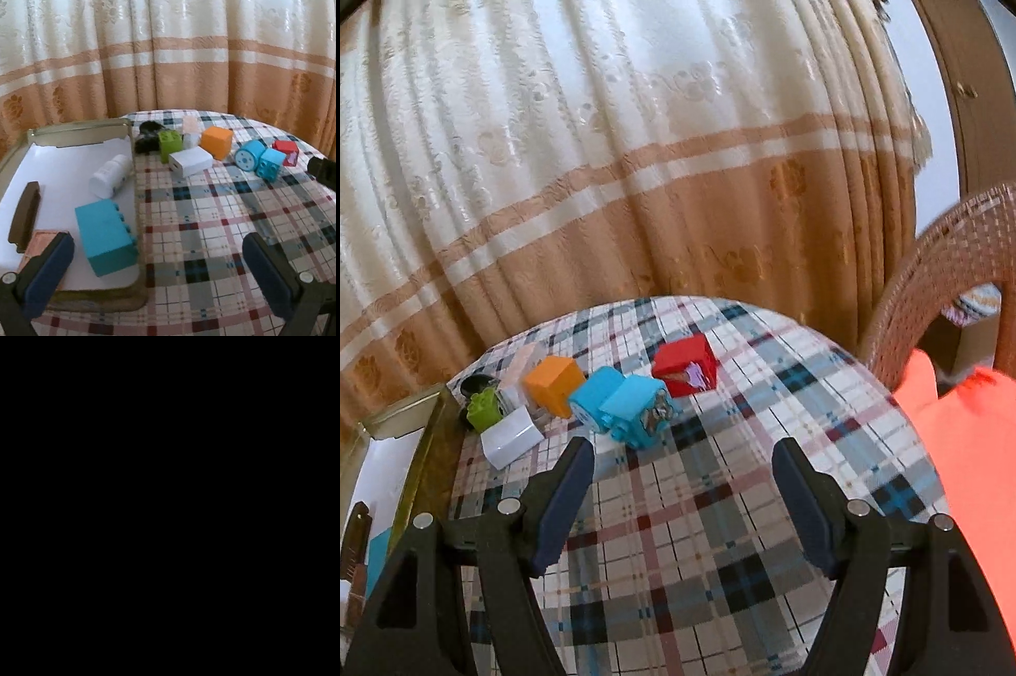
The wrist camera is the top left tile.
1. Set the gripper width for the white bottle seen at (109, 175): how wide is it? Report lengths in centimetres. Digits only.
3.4
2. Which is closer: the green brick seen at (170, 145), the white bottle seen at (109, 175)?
white bottle
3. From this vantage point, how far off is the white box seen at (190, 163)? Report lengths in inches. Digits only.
10.6
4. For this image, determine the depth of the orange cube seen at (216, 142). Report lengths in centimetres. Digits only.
29.4
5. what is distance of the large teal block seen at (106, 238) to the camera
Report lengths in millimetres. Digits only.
156
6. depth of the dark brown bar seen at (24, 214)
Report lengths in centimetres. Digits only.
18.4
